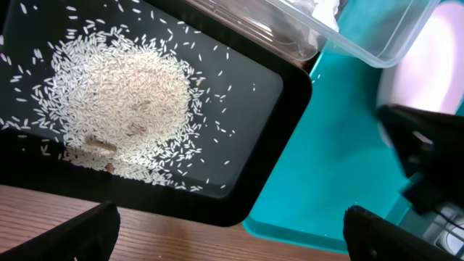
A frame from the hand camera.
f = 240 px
shift to point the fingers at the rice near (124, 94): Left by 0.10 metres; up by 0.01 metres.
TCP delta to the plate near (435, 65): Right by 0.27 metres; up by 0.01 metres; forward by 0.25 metres.
gripper tip distance to the black tray near (282, 94): 0.20 metres.
tool tip to the rice near (124, 94) along axis: 0.14 metres.
